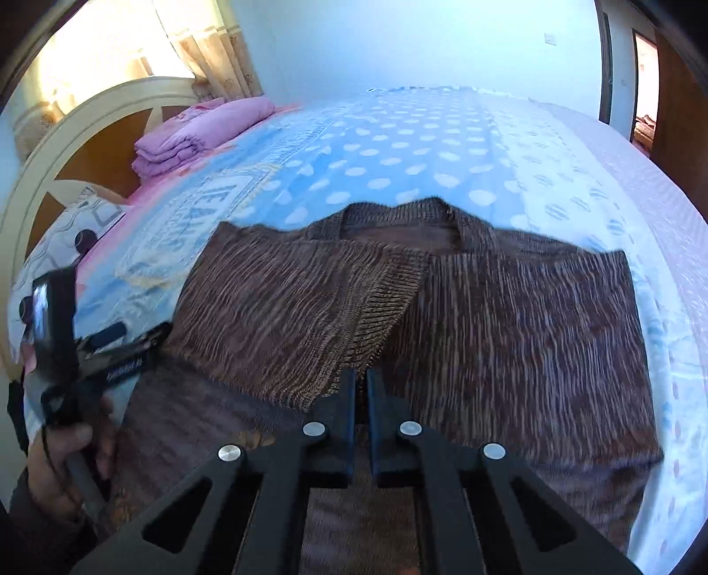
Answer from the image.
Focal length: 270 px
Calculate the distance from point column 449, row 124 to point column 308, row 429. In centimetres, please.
59.6 centimetres
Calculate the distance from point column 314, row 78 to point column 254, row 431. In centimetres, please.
237.9 centimetres
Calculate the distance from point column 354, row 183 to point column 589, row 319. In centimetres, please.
30.9 centimetres
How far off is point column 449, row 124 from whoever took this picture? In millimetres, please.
450 millimetres
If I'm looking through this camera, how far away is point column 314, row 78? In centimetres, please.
158.0 centimetres
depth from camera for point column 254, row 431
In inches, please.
6.0 inches
